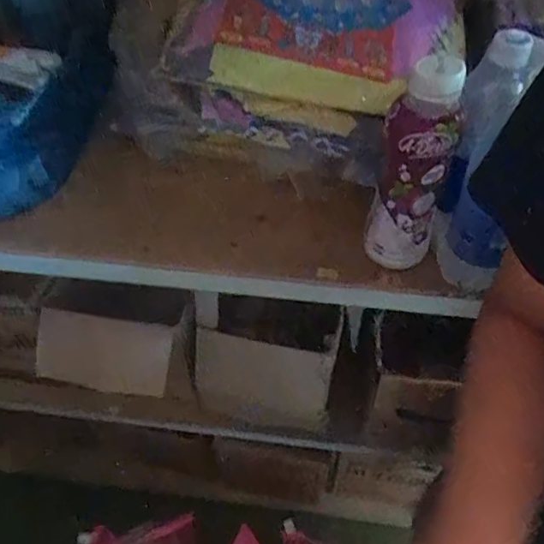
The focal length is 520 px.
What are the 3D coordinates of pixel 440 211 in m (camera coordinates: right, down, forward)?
(0.157, -0.056, 0.480)

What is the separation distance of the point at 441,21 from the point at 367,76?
16.2 cm

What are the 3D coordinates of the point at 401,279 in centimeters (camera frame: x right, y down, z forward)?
(13.1, 0.8, 52.3)

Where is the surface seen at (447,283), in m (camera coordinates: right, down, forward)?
(0.173, 0.012, 0.508)

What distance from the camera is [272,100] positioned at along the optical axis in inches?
19.72

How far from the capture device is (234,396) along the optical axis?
0.739m

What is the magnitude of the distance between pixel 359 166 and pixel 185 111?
197mm

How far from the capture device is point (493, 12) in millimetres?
647

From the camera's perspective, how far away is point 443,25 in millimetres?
598

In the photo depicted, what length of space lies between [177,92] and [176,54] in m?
0.038

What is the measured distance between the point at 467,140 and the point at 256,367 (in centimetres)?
40.6

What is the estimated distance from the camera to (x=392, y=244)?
502 millimetres

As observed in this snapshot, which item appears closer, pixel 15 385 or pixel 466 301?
pixel 466 301

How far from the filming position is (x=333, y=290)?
0.527 metres

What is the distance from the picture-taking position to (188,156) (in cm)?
60.0

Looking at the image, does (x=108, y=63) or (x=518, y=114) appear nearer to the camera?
(x=518, y=114)

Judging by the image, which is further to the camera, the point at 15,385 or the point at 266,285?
the point at 15,385

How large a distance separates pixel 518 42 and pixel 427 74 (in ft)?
0.295

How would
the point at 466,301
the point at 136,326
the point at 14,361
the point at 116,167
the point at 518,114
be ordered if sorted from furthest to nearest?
the point at 14,361
the point at 136,326
the point at 116,167
the point at 466,301
the point at 518,114

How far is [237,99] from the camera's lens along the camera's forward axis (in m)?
0.500

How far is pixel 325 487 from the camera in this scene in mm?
1215

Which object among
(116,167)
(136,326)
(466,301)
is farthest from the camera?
(136,326)

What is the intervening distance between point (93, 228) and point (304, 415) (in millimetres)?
404
